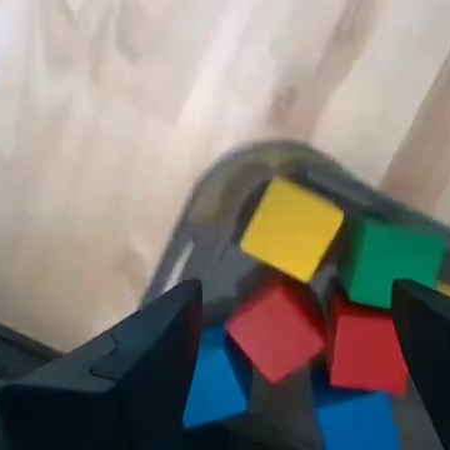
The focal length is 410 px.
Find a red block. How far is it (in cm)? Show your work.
Location: (275, 329)
Edge pixels: (246, 355), (314, 302)
Size in the image = sqrt((314 - 246)**2 + (355 - 302)**2) = 86 px
Physical size ~ 3.6 cm
Depth = focal length * physical size / size in the image = 410 * 3.6 / 86 = 17.2 cm
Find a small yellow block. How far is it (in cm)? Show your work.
Location: (295, 224)
Edge pixels: (272, 266), (311, 192)
Size in the image = sqrt((311 - 272)**2 + (266 - 192)**2) = 84 px
Physical size ~ 3.1 cm
Depth = focal length * physical size / size in the image = 410 * 3.1 / 84 = 15.1 cm
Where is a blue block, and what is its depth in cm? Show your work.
Location: (356, 423)
Edge pixels: (316, 410), (390, 410)
Size in the image = 390 - 316 = 74 px
Physical size ~ 2.9 cm
Depth = focal length * physical size / size in the image = 410 * 2.9 / 74 = 16.1 cm
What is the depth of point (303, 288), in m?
0.181
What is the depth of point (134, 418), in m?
0.065
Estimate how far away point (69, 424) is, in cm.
4.6
